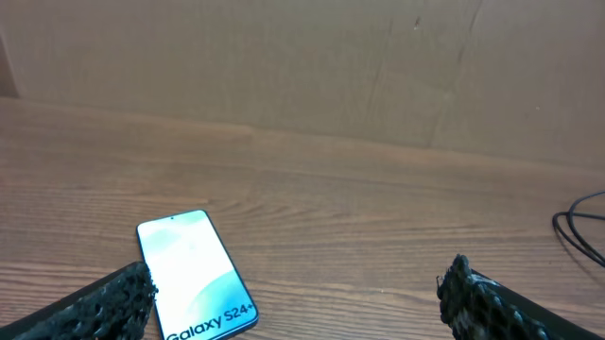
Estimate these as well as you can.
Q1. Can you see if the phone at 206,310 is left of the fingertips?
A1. Yes.

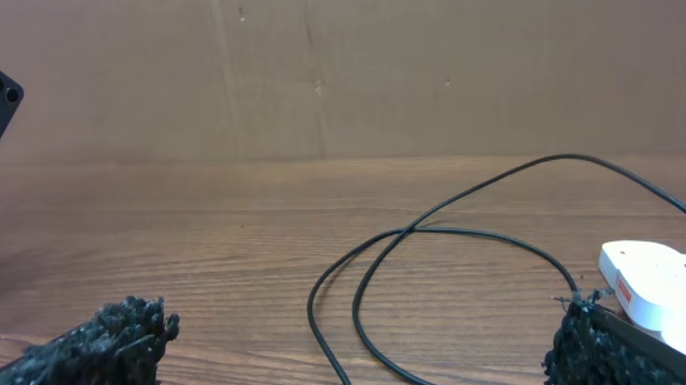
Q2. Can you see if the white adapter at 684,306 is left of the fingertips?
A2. No.

